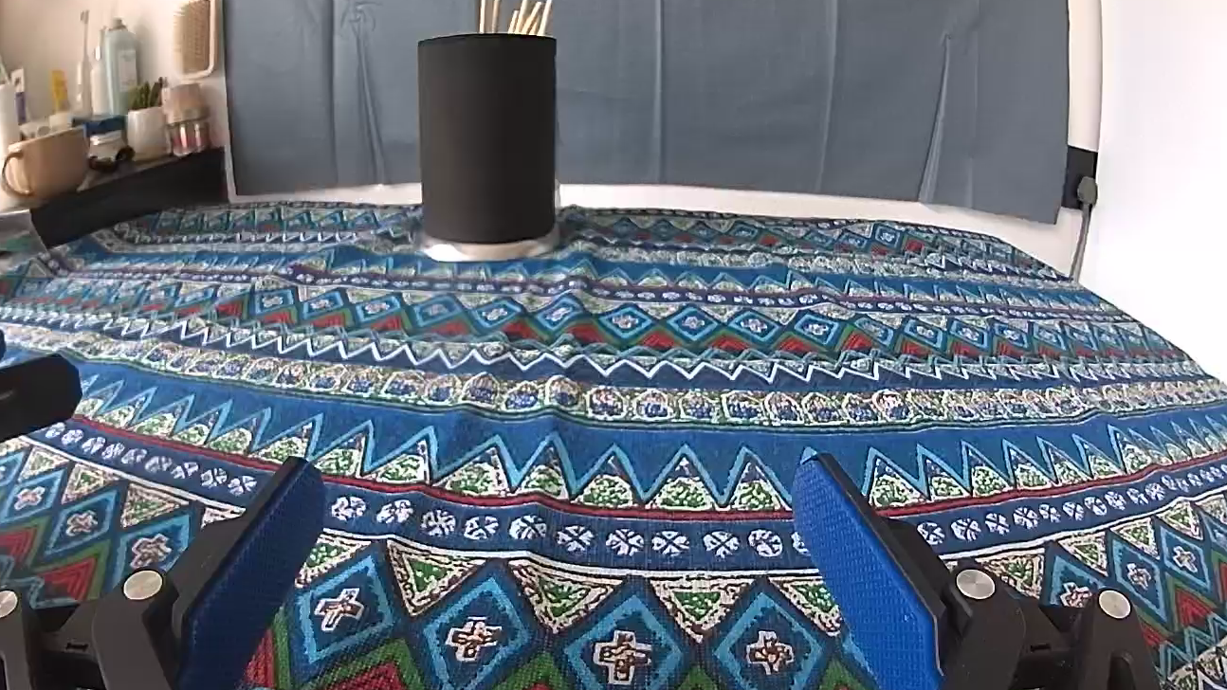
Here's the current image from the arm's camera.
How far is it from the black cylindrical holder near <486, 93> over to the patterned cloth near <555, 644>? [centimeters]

Approximately 35.5 cm.

